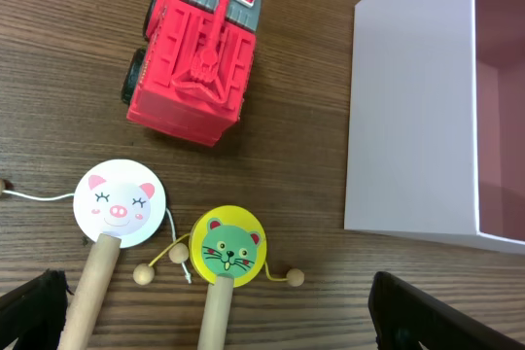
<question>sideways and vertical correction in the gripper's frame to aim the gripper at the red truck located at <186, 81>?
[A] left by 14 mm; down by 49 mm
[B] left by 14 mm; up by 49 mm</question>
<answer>B</answer>
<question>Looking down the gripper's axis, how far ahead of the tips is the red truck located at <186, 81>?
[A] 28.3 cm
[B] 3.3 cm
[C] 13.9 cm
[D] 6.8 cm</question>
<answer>D</answer>
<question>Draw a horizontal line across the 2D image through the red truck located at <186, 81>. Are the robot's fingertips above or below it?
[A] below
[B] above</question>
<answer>A</answer>
